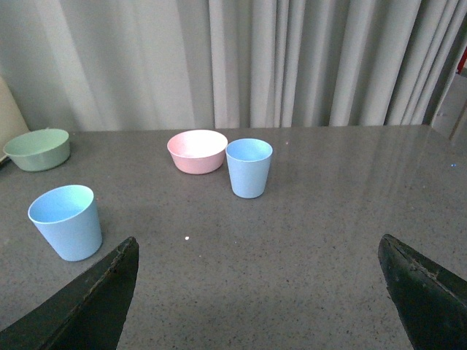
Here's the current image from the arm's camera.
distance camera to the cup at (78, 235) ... 36 centimetres
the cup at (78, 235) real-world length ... 10 centimetres
